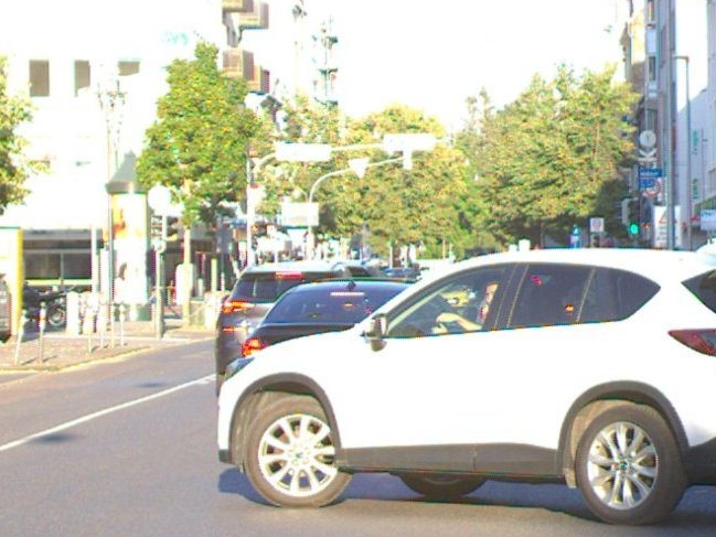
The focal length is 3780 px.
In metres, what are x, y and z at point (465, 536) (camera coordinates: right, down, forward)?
(0.60, 1.51, 21.36)

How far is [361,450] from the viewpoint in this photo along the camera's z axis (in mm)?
24335

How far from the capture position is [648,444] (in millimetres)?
22730

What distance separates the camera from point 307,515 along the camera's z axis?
76.1 feet

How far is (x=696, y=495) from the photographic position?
883 inches

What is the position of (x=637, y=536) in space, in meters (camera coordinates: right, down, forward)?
(1.59, 1.52, 21.46)

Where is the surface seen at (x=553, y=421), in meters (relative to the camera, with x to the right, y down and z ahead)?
(1.19, 0.93, 23.13)

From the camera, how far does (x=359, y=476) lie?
24.4 m

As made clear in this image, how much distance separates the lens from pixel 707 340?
22425 mm

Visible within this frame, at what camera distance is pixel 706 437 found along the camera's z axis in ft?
73.4

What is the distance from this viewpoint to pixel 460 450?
23.6 meters

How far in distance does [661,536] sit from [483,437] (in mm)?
2333

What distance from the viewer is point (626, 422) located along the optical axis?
903 inches
